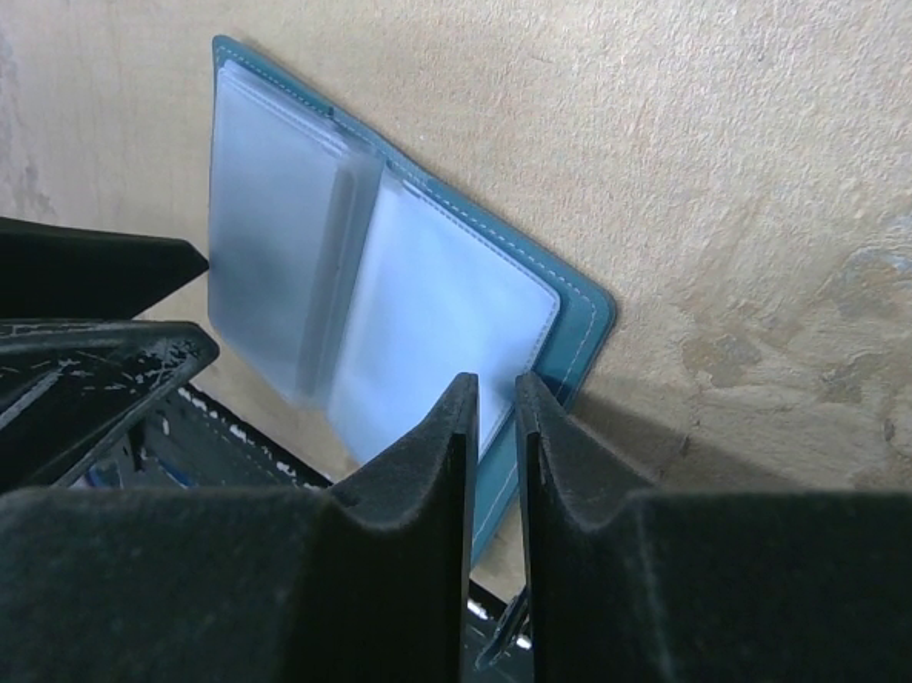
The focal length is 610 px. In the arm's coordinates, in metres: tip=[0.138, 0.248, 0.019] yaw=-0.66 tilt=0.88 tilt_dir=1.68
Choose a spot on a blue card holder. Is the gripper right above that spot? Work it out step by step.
Blue card holder: pixel (363, 283)
Where the gripper would land: (509, 380)
Gap right in the image ~ -0.052 m
Gap up in the image ~ 0.018 m
Image right, in the arm's axes = (cos(yaw), sin(yaw)) = (cos(-0.66), sin(-0.66)) = (0.790, -0.613)
Image up, in the arm's axes = (-sin(yaw), cos(yaw)) = (0.613, 0.790)
Move = gap right * image right + gap up * image up = -0.052 * (0.790, -0.613) + 0.018 * (0.613, 0.790) = (-0.030, 0.046) m
New position = tip + move = (0.138, 0.248) + (-0.030, 0.046) = (0.108, 0.294) m
Length of the move = sqrt((-0.030)**2 + 0.046**2) = 0.055 m
Lined up (within 0.02 m)? 0.055 >= 0.02, so no
